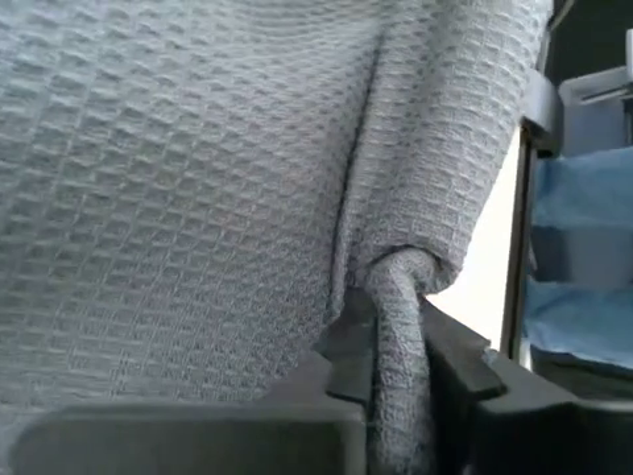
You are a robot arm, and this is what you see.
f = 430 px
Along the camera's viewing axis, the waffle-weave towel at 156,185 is 11.0 centimetres out.
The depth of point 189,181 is 11.4 centimetres.
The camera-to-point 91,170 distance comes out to 10.2 centimetres.
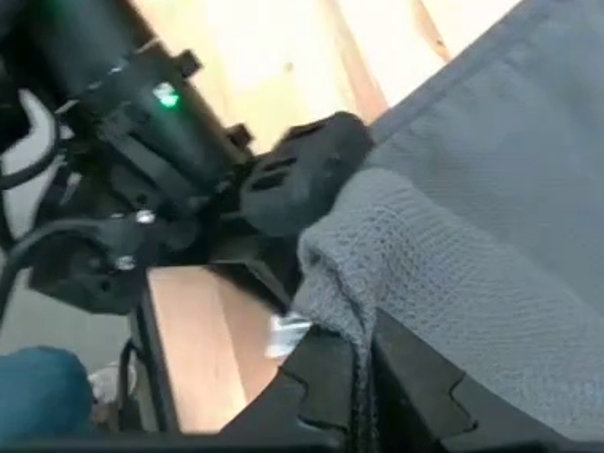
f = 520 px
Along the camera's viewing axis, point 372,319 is 9.3 centimetres out.
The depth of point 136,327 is 33.0 centimetres.
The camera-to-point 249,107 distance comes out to 35.6 centimetres.
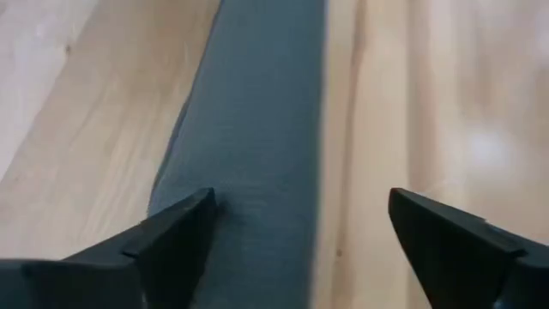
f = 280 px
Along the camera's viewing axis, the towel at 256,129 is 14.3 centimetres out.
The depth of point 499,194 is 23.6 centimetres.
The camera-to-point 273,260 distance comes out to 12.0 centimetres.
